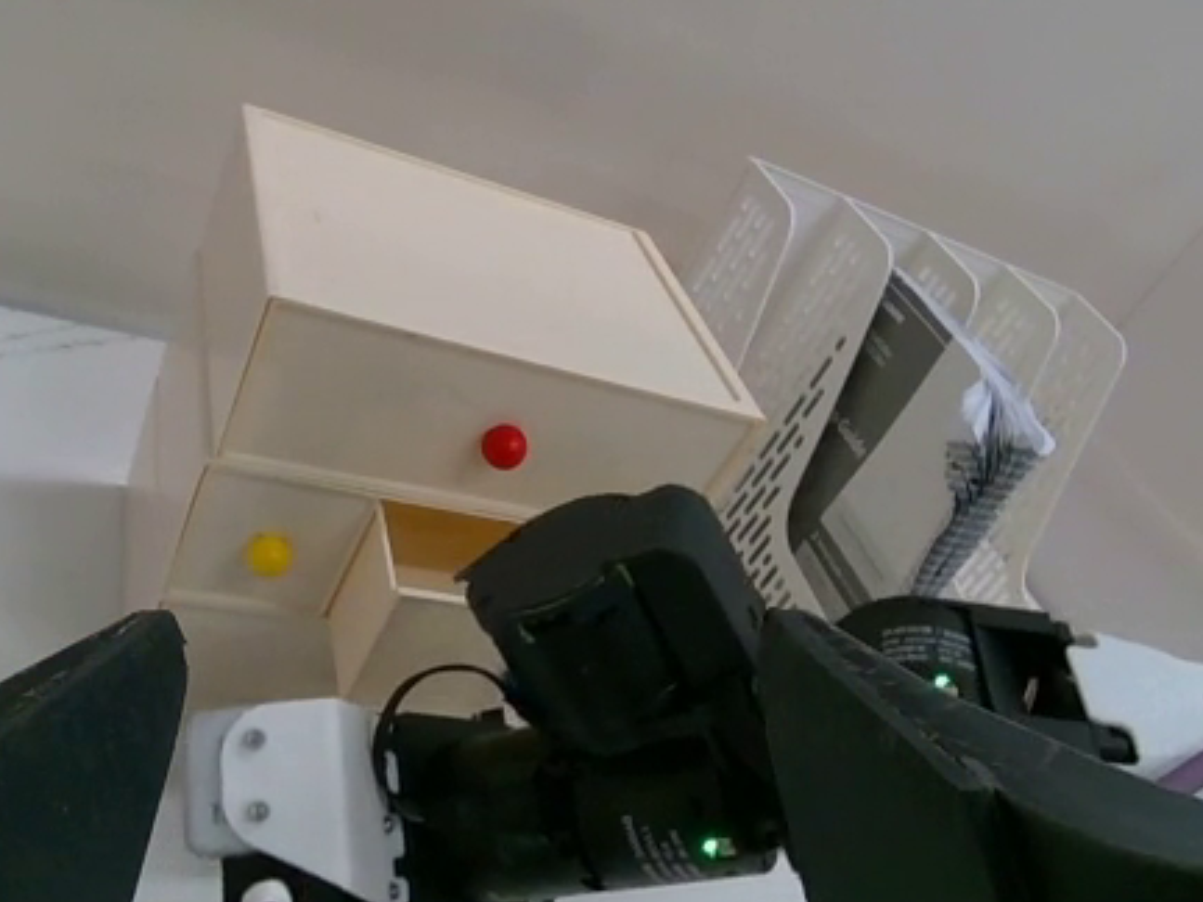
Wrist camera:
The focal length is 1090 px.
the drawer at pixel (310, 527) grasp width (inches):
2.8
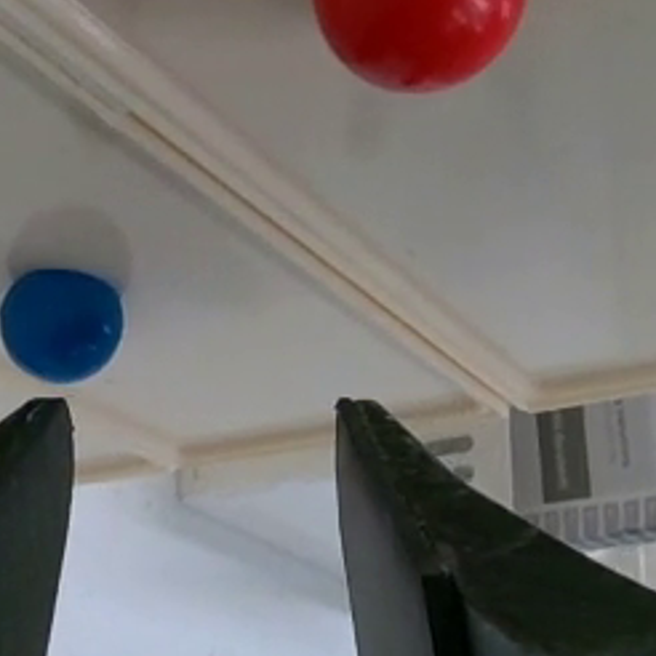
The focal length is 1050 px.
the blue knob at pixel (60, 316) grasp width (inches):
0.7
